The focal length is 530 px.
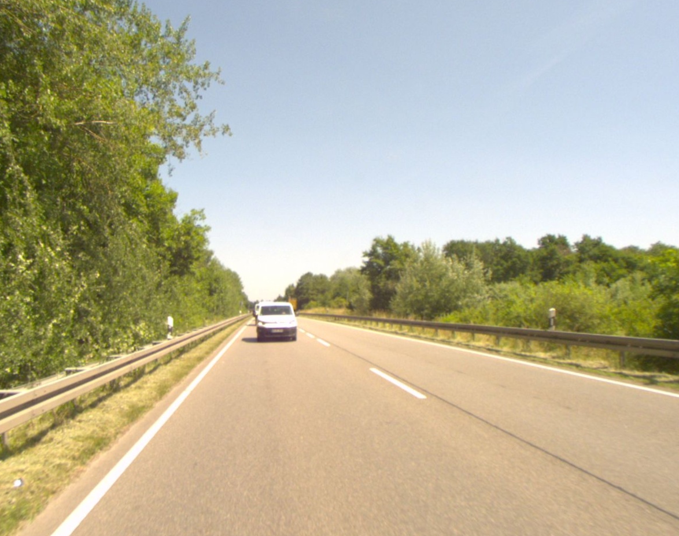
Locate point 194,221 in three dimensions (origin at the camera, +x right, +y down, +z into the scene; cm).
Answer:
(-895, -283, 3107)

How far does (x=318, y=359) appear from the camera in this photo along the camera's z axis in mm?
16072

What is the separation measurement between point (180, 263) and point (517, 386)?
25.2 m

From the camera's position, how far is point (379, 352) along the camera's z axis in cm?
1832

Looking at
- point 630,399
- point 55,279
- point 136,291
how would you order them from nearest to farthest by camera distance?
1. point 55,279
2. point 630,399
3. point 136,291

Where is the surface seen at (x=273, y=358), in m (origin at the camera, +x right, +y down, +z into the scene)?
(-2.22, 2.89, 16.48)

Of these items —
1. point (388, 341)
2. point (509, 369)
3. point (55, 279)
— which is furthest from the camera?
point (388, 341)

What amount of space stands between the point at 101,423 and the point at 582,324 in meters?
16.8

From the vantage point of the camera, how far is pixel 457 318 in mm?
36267

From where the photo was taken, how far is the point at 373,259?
52399 millimetres

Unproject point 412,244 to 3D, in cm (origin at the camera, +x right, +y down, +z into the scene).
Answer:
(642, -207, 5222)

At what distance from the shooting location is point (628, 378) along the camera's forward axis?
473 inches

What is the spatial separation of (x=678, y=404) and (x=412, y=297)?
3570cm

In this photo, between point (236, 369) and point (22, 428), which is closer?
point (22, 428)

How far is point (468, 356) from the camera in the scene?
1655 centimetres

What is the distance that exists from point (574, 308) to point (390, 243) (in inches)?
1320

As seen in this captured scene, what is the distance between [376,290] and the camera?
175 ft

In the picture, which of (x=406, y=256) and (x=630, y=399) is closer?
(x=630, y=399)

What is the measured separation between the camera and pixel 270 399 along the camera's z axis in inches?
360

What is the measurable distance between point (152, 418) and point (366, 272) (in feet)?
157

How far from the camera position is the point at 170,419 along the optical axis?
7468mm

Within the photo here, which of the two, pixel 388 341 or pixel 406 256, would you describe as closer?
pixel 388 341

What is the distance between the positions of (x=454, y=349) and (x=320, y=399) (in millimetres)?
10573
